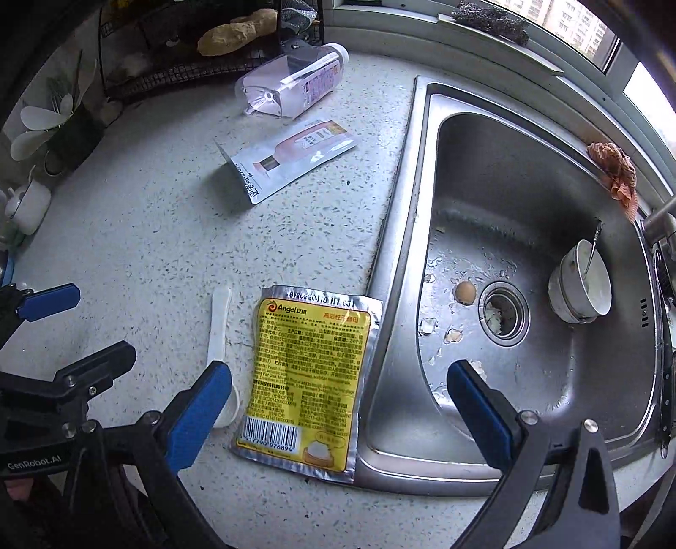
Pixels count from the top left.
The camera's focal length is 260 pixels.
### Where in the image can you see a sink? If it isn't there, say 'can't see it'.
(528,237)

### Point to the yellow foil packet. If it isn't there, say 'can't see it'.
(304,380)

